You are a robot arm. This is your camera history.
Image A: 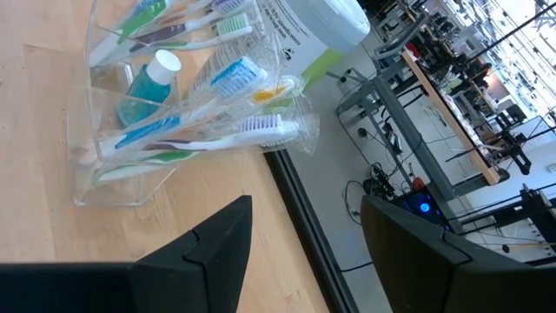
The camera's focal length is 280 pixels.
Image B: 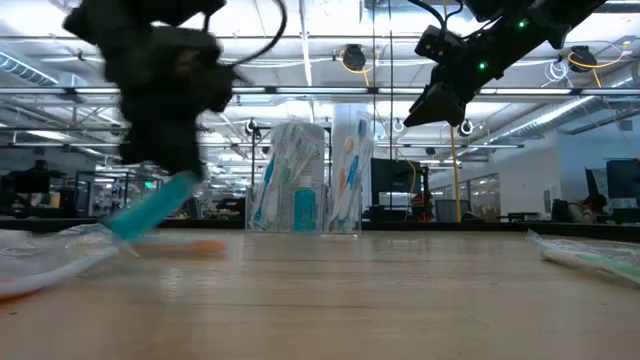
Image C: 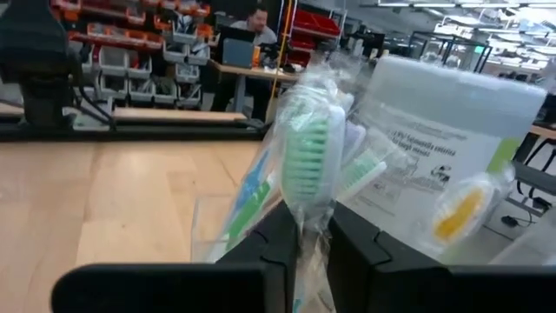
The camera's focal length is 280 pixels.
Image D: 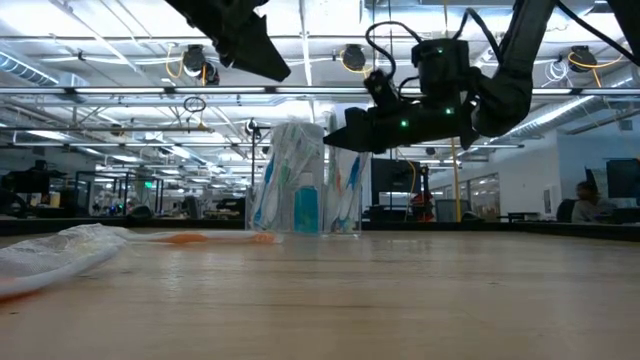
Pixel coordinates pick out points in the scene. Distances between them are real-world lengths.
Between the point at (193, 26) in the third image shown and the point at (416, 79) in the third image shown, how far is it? About 2104 mm.
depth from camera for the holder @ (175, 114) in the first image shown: It's roughly 169 mm from the lens.
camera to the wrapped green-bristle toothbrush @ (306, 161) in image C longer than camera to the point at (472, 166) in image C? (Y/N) N
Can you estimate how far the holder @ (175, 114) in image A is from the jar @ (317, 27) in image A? Looks like 145 mm.
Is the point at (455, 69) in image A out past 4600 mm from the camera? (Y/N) N
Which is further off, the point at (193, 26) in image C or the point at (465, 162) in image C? The point at (193, 26) in image C is deeper.
